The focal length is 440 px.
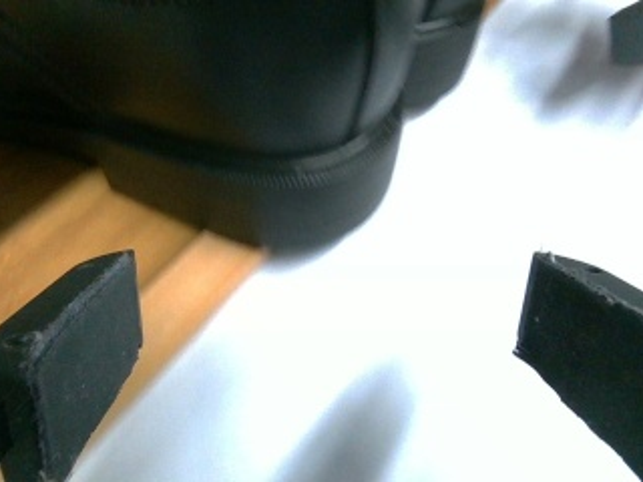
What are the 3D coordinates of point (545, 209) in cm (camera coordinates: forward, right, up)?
(18.1, 9.0, 1.3)

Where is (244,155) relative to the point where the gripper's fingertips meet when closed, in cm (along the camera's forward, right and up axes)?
(1.0, -2.4, 3.1)

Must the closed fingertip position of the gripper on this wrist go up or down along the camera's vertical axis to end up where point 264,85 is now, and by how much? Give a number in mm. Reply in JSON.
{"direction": "up", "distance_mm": 44}

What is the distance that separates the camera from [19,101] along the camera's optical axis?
5.32 inches

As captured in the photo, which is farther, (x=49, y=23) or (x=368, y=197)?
(x=368, y=197)

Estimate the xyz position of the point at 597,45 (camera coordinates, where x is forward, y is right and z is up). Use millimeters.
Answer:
(248, 150, 107)

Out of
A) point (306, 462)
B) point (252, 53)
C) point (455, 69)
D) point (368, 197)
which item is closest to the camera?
point (252, 53)

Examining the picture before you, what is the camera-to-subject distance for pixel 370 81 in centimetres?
11.5

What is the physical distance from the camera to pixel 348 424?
12.9cm

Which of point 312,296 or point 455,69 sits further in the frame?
point 455,69

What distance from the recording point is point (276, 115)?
0.365 feet

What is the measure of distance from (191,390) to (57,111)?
99 millimetres

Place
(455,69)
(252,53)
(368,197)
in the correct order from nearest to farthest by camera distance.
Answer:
1. (252,53)
2. (368,197)
3. (455,69)

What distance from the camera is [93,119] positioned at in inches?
5.18

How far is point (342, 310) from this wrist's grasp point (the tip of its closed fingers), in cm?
3.8

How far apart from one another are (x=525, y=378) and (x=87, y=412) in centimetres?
12.9

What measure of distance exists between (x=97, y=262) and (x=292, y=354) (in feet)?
0.237

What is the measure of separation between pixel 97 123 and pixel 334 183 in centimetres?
7.8

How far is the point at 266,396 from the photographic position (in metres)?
0.129

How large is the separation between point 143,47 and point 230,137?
3.1cm

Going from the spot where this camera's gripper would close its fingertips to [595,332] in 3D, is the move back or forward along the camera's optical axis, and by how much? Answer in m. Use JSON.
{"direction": "back", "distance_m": 0.035}

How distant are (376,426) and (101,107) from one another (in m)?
0.126

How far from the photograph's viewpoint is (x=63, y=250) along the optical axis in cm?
14.2

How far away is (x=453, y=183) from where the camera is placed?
182 mm

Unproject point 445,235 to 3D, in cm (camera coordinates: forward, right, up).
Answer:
(16.8, 4.6, 0.2)

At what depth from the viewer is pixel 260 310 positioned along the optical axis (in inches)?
5.62

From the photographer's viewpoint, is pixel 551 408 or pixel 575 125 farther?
pixel 575 125
